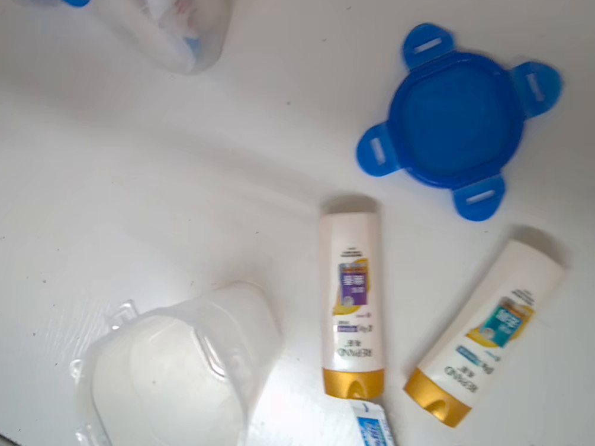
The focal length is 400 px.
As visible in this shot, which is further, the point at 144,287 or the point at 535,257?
the point at 144,287

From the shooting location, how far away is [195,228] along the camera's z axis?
0.305 meters

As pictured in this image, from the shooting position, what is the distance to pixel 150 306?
304 millimetres

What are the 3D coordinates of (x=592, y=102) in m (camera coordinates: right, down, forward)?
(0.193, -0.073, 0.294)

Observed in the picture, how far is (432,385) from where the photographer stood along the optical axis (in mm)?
271

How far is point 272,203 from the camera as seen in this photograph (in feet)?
0.992

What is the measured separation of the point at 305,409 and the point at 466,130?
21.7 cm

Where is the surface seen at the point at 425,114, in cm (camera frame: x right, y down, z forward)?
(8.6, -6.9, 29.2)

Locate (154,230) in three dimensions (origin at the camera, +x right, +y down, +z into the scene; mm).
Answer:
(-115, 6, 307)

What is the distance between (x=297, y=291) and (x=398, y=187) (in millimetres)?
101

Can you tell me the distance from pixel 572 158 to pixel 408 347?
16.1 centimetres

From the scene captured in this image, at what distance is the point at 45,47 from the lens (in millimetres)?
321

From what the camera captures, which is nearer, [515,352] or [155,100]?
[515,352]

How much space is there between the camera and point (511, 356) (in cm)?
28.7

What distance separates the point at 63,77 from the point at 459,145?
1.024 ft

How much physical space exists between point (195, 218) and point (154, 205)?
0.035 m

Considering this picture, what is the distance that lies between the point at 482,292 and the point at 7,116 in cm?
39.5

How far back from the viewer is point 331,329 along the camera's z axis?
0.916ft

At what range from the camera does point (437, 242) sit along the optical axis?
0.295 metres

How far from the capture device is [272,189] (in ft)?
0.994

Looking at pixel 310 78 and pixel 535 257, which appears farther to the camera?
pixel 310 78
